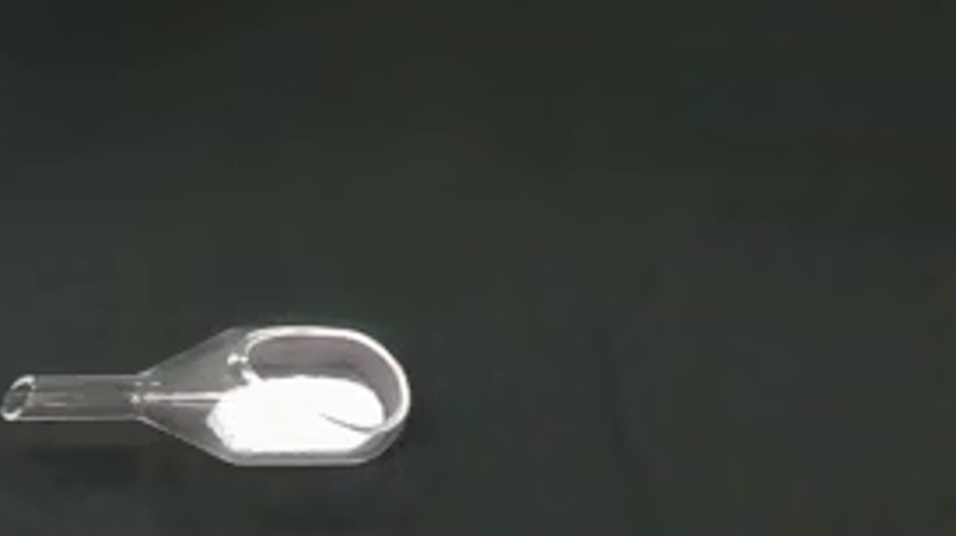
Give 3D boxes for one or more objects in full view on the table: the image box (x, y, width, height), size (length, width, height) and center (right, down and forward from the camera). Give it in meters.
- clear glass weighing scoop: [0, 326, 410, 140], [0.104, 0.030, 0.015], [-0.072, 0.035, 0.568] m

